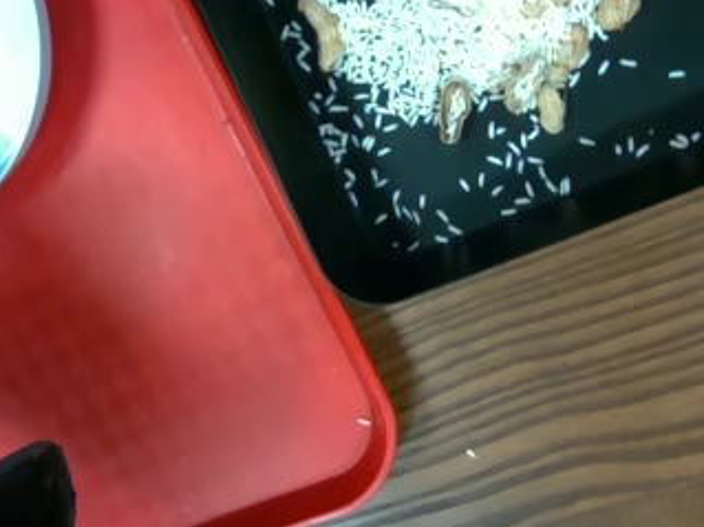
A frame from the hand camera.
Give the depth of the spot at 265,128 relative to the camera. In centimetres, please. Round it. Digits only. 30
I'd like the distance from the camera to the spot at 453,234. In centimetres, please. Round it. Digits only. 31
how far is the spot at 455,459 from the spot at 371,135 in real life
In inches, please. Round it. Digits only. 6
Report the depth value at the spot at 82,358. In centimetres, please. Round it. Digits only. 38
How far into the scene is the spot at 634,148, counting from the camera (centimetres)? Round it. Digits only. 28
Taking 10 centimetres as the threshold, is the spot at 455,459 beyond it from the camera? Yes
